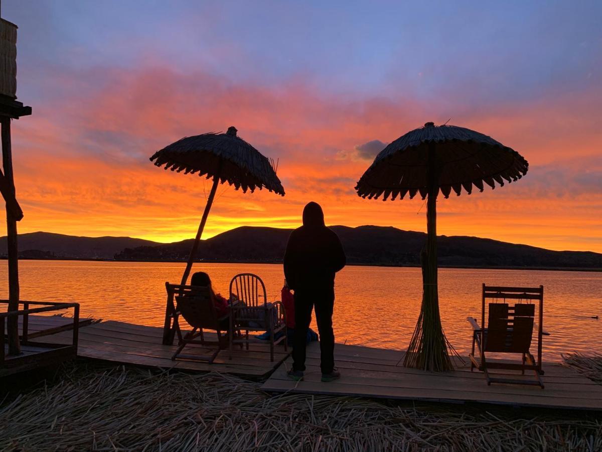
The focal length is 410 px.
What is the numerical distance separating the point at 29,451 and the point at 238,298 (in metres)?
3.61

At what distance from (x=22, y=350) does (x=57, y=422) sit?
1673mm

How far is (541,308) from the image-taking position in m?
4.66

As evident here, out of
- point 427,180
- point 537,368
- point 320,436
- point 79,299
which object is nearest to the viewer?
point 320,436

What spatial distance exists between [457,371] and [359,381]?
59.4 inches

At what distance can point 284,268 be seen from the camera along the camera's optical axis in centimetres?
501

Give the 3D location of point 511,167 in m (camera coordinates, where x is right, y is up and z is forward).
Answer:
(2.96, 0.82, 5.71)

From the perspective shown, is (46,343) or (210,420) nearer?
(210,420)

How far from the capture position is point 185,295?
235 inches

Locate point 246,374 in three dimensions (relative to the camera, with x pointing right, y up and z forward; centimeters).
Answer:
(-67, -183, 501)

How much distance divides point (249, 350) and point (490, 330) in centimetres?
350

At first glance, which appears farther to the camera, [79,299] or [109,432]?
[79,299]

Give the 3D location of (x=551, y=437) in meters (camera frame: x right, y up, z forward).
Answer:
(2.34, -1.98, 3.80)

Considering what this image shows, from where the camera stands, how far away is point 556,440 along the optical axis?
378 centimetres

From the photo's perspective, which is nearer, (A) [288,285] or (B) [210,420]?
(B) [210,420]

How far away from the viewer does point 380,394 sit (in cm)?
425

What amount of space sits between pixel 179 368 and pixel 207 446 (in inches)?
71.2

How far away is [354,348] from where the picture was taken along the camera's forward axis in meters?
6.62

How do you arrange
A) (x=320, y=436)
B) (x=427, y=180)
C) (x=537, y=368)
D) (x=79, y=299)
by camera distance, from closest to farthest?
(x=320, y=436) < (x=537, y=368) < (x=427, y=180) < (x=79, y=299)

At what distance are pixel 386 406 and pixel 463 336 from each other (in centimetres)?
1458

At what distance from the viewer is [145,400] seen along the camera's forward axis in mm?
4375

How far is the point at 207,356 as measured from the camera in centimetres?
567

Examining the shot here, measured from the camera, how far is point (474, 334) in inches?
210
